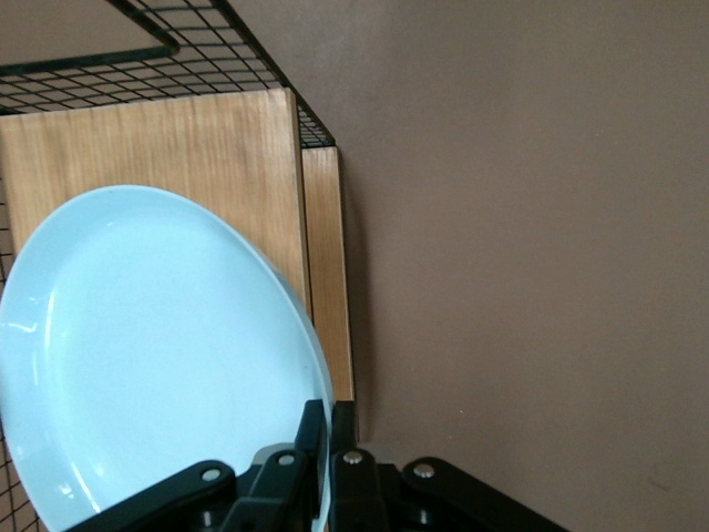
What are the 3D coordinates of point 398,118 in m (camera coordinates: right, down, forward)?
(0.033, -0.121, 0.347)

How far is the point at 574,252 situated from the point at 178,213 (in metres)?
0.307

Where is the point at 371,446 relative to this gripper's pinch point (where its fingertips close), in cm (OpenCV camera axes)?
(2.3, 9.8, 21.4)

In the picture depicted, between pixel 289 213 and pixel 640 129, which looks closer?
pixel 289 213

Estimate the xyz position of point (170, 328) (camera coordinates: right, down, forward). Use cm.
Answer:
(-7.4, 2.4, 17.0)

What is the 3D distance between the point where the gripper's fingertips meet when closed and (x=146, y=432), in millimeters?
81

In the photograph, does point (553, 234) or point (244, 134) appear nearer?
point (244, 134)

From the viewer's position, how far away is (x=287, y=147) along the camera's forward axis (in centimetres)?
19.9

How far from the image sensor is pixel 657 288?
34.3 cm

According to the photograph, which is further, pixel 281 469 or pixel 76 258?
pixel 76 258

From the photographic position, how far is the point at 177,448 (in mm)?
177

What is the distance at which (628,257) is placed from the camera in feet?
1.124

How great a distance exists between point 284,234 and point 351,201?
16.1 cm

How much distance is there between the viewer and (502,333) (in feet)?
1.173

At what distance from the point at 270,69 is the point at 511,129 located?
0.229 meters

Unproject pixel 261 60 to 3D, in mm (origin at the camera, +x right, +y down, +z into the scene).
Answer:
(-38, -82, 168)

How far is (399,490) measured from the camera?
11.0cm

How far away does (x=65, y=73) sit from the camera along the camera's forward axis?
17.2cm

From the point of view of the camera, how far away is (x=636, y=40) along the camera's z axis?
32.5 centimetres

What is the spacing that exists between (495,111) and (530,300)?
0.156 metres

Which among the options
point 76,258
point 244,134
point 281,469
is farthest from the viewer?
point 244,134

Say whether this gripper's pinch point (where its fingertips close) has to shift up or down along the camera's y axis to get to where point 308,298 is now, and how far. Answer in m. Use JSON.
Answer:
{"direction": "up", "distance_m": 0.045}

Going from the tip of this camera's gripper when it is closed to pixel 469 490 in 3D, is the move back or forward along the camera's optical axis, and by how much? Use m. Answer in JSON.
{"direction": "back", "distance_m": 0.063}

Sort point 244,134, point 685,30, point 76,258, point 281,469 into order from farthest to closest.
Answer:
point 685,30
point 244,134
point 76,258
point 281,469

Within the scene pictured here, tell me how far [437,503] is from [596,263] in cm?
30.9

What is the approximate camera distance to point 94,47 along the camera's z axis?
14.36 inches

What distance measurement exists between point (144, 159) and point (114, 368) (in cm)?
9.9
